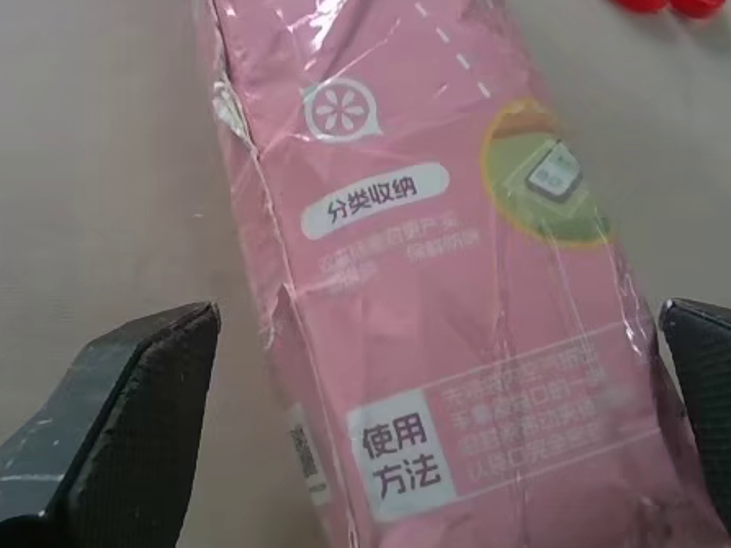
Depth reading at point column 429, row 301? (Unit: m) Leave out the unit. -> 0.090
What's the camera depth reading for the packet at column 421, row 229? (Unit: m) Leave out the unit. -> 0.094
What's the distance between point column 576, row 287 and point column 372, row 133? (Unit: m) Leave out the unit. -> 0.038
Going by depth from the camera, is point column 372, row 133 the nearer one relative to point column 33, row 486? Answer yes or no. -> no
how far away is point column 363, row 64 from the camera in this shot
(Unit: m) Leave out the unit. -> 0.106
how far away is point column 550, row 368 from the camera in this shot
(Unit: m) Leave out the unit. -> 0.088
